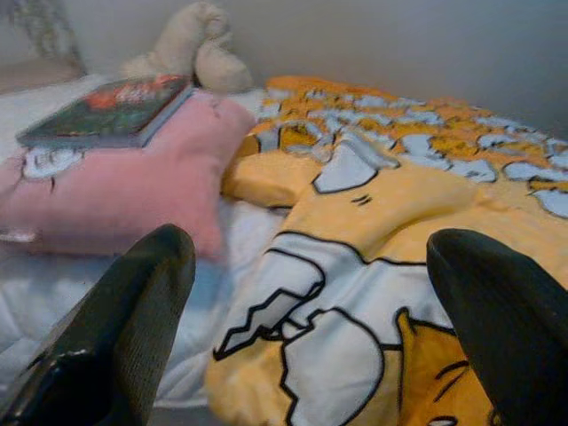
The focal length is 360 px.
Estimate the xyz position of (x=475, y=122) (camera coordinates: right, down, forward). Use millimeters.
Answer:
(544, -249, 1013)

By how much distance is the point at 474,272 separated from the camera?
0.266ft

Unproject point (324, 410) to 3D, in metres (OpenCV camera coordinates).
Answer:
(0.035, 0.163, 0.297)

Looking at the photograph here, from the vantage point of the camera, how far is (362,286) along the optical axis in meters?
0.351

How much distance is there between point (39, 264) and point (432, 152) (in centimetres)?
70.0

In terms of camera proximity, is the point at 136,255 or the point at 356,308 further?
the point at 356,308

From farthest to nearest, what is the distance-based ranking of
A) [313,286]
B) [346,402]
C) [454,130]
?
[454,130] > [313,286] > [346,402]

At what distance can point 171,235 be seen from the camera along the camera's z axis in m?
0.094

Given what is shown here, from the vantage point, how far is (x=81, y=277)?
0.386 meters

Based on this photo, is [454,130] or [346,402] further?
[454,130]

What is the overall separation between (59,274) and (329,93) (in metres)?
1.096

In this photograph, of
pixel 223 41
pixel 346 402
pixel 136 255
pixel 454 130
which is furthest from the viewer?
pixel 223 41

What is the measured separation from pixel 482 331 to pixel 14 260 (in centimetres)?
46.2

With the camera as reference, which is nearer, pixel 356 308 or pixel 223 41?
pixel 356 308

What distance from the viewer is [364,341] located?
1.046 feet

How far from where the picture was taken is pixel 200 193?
1.235ft

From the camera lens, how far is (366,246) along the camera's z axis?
37.6 cm

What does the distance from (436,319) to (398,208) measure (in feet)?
0.444

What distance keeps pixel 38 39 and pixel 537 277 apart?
1.584 metres

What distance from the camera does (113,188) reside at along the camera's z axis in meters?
0.349

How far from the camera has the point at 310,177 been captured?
0.496m

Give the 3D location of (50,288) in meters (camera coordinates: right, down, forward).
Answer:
(-0.242, 0.081, 0.379)

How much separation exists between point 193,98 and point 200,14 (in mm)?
894
